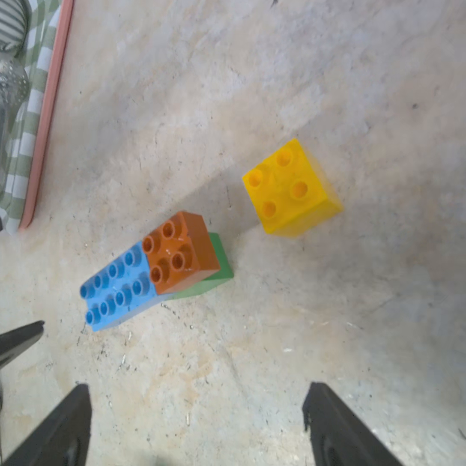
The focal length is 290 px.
If the robot grabbed the orange-brown brick at (177, 247) when it meant to grab the yellow brick at (291, 193), did it err to the right or left?
(a) right
(b) left

b

Is it wrong to say the orange-brown brick at (177, 247) isn't to the right of the yellow brick at (291, 193)?
(a) yes
(b) no

b

